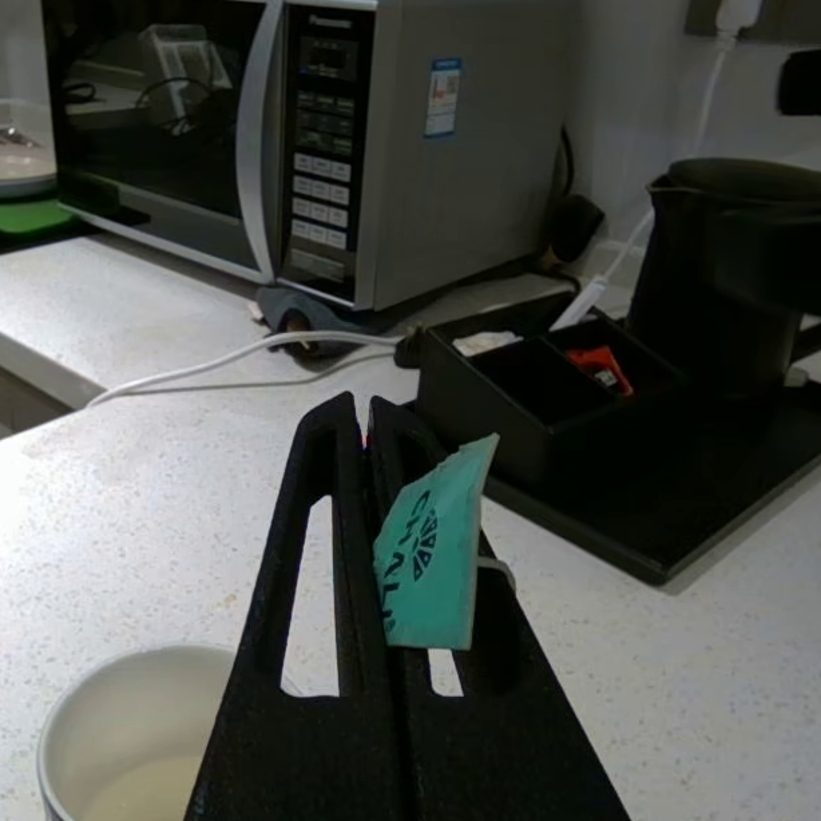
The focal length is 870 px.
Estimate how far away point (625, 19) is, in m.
0.87
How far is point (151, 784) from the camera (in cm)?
33.9
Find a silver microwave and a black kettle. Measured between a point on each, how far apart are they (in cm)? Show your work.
Silver microwave: pixel (306, 125), depth ≈ 75.7 cm
Black kettle: pixel (722, 336), depth ≈ 65.5 cm
Difference across the image ≈ 37.1 cm
Depth difference = 75.7 − 65.5 = 10.2 cm
Straight-line distance = √(difference across the image² + depth difference²) = √(37.1² + 10.2²) = 38.5 cm
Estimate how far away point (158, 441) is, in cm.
65.2
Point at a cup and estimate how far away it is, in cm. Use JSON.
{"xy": [122, 744], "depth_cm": 32.7}
